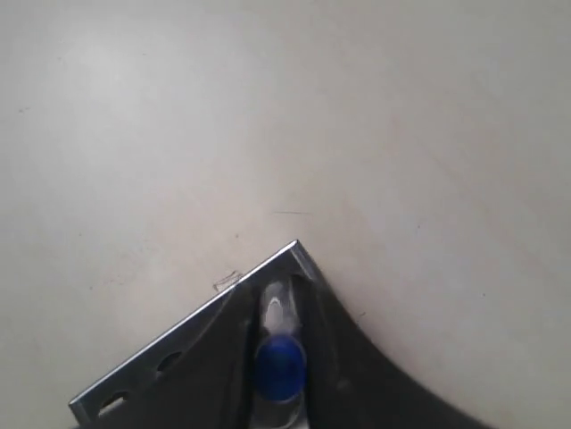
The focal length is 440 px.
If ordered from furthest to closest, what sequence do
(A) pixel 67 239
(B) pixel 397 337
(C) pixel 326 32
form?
(C) pixel 326 32 → (A) pixel 67 239 → (B) pixel 397 337

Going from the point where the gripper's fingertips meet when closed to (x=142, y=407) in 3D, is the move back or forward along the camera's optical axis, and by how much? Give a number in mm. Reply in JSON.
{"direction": "back", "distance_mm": 57}

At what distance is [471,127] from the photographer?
0.277m

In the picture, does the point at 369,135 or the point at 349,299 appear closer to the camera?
the point at 349,299

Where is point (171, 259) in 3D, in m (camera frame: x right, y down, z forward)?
(-0.069, 0.039, 0.268)

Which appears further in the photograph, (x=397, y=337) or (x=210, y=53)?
(x=210, y=53)

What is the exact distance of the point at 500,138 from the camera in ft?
0.899

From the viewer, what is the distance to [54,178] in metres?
0.284

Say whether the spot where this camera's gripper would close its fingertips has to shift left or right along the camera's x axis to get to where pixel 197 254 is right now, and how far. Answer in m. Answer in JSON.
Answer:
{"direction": "left", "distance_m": 0.052}

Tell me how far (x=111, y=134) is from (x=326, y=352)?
0.249 metres

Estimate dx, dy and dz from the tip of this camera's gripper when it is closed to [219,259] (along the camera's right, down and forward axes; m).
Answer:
(-0.039, 0.007, 0.147)

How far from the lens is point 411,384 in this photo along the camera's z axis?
0.072 m

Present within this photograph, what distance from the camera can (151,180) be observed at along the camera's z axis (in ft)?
0.919

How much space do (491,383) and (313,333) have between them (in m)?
0.199

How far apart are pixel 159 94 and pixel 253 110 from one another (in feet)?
0.212

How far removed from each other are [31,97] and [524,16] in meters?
0.331

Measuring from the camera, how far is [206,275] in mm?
265

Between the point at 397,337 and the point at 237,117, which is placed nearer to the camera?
the point at 397,337

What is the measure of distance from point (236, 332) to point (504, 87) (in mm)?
262

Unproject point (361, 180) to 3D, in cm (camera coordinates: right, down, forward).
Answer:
(4.8, -0.9, 27.3)

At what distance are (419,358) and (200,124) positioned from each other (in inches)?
7.64

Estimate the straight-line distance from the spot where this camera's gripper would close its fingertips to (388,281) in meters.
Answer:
0.154

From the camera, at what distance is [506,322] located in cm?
25.1

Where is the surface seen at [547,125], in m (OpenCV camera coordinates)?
(0.162, -0.043, 0.274)

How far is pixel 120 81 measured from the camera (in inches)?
11.69

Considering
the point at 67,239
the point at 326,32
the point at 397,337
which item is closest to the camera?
the point at 397,337

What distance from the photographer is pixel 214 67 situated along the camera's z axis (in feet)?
0.969
